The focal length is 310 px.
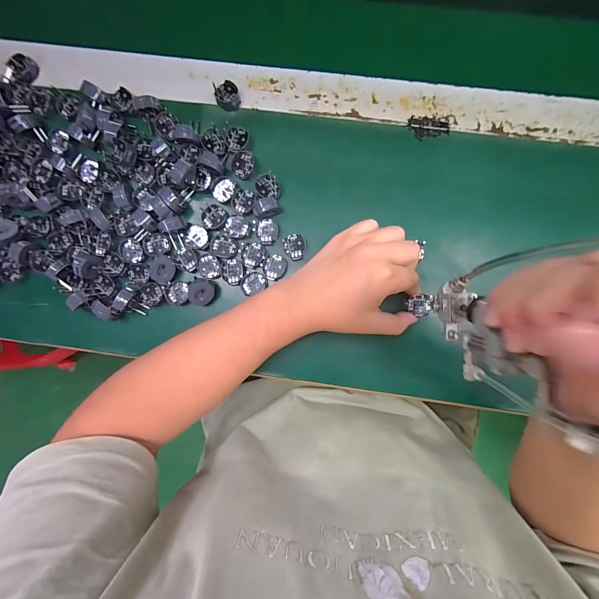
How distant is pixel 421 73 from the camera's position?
46.5 cm

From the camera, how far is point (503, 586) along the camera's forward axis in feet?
0.713

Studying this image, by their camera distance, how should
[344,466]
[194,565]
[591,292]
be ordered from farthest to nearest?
[344,466], [194,565], [591,292]

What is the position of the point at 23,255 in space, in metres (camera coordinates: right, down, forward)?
(-0.305, -0.048, 0.345)

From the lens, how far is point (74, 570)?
0.628ft

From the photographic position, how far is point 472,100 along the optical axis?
1.117 feet

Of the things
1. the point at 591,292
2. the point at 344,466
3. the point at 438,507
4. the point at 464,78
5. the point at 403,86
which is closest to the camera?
the point at 591,292

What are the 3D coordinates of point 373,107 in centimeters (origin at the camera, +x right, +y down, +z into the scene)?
(8.2, -21.3, 34.6)

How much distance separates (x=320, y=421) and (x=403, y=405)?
0.422ft

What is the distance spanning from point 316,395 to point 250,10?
53.4 cm

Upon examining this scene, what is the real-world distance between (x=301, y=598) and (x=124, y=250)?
1.138ft

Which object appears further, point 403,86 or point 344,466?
point 403,86

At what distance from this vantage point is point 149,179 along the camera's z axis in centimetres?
35.0

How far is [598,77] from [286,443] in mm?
545

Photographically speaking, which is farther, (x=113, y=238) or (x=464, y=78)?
(x=464, y=78)

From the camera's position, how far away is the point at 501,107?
34.0 centimetres

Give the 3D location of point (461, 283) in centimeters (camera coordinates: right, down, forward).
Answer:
(13.4, -1.3, 25.9)

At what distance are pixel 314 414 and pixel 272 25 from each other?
543mm

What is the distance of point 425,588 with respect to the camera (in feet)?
0.679

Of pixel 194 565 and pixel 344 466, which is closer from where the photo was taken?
pixel 194 565

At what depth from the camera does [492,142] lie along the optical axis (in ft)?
1.112

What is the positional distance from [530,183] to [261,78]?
1.044 ft

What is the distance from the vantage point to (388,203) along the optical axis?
0.348 meters
